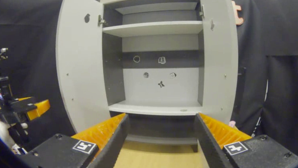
[request] Camera-to-shoe cabinet at (160, 27) range?
[reply] 21.1 in
[request] Pixel (241, 140) closer than pixel (232, 53)?
[reply] yes
[request] Guess how far pixel (154, 43) is from the lens.
[reply] 31.1 in
[request] Tell me which of pixel (248, 141) and pixel (125, 66) sits nearer to the lens.
[reply] pixel (248, 141)
[request] Which is closer to the camera if you compare pixel (254, 91) and pixel (70, 32)?
[reply] pixel (70, 32)
[request] Pixel (254, 91) to the shoe cabinet at (160, 27), how far?
[reply] 41.0 in
